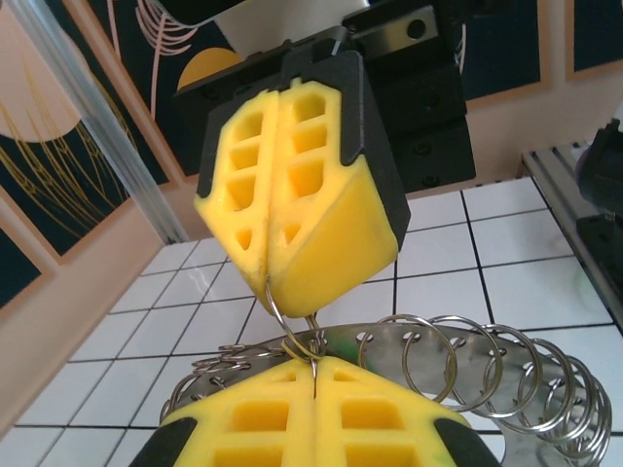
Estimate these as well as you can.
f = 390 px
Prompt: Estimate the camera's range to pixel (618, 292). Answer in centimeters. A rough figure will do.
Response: 36 centimeters.

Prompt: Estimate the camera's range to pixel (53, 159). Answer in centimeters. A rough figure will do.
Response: 66 centimeters.

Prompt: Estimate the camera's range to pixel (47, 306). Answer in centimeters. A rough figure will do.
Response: 61 centimeters.

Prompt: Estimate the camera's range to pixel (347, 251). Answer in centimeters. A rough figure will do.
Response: 10 centimeters.

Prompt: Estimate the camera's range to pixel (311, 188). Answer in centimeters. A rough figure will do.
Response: 10 centimeters.

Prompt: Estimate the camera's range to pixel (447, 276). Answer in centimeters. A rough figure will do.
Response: 46 centimeters.

